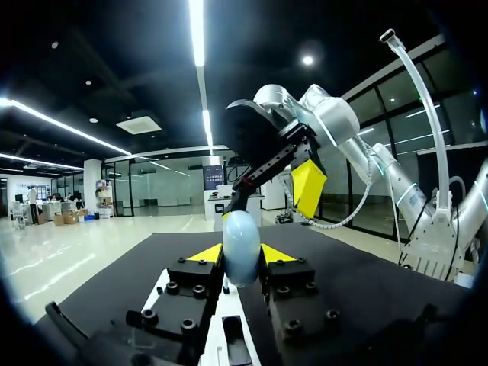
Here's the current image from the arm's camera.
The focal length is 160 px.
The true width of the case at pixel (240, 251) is 25 millimetres.
